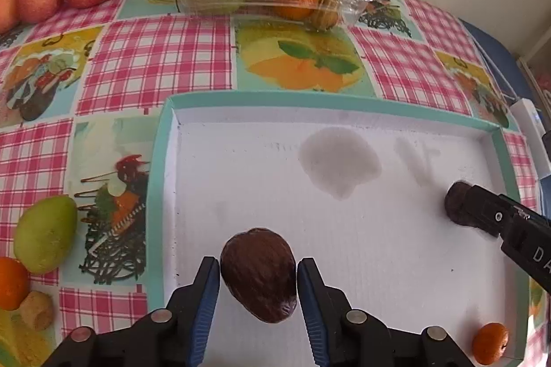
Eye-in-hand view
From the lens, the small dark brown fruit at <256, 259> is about 10.7 centimetres away.
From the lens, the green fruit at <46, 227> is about 12.1 centimetres away.
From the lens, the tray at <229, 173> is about 16.8 centimetres away.
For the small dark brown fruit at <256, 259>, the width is 3.0 centimetres.
